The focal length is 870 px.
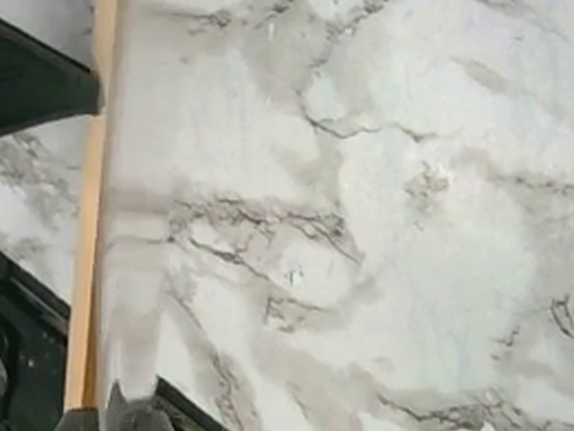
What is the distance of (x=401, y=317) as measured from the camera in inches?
12.43

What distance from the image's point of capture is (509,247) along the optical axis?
285 mm

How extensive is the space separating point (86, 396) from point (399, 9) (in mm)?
252

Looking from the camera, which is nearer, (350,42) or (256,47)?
(350,42)

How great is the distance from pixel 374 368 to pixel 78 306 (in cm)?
16.4

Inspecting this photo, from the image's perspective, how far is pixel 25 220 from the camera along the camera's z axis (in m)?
0.48

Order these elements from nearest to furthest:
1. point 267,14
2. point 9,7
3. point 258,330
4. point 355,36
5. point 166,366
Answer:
point 355,36, point 267,14, point 258,330, point 166,366, point 9,7

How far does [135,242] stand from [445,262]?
164mm

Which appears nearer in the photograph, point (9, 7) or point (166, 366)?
point (166, 366)

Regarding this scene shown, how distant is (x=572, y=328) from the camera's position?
0.903 ft

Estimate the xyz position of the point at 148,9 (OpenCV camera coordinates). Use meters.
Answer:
(-0.061, -0.088, 0.380)

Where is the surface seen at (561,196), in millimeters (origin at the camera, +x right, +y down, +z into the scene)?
(80, -5, 272)

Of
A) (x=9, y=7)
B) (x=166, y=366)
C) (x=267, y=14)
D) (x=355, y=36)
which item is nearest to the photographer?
(x=355, y=36)

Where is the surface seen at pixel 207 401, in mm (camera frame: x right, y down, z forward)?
(-37, 86, 394)

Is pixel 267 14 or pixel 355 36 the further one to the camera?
pixel 267 14

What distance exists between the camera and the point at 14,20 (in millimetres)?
450

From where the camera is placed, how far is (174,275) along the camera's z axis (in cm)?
39.6

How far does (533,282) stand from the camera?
281 millimetres

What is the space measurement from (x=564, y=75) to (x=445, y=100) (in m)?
0.04

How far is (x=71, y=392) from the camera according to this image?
44.1 centimetres

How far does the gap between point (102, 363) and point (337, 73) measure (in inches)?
7.97

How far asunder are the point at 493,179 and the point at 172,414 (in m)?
0.20

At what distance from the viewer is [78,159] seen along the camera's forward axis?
432 millimetres
